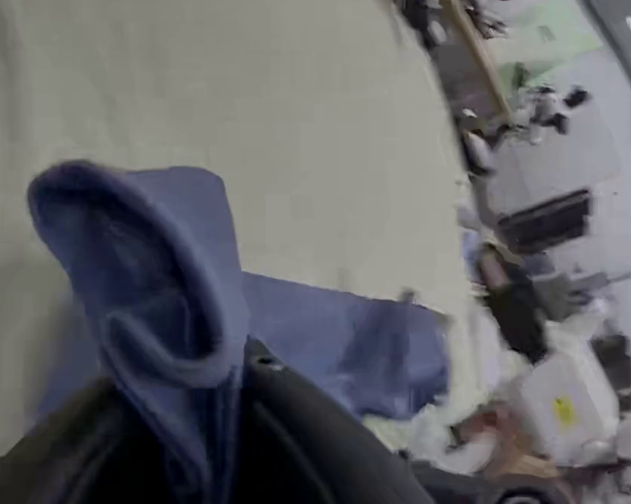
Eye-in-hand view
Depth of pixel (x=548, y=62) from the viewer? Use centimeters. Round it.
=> That's 451 centimeters.
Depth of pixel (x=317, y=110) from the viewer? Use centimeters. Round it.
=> That's 51 centimeters.
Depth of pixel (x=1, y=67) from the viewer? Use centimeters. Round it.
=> That's 18 centimeters.
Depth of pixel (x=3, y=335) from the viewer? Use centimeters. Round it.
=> That's 17 centimeters.
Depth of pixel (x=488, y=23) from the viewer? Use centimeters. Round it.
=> That's 418 centimeters.
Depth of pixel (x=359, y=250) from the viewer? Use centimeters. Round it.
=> That's 53 centimeters.
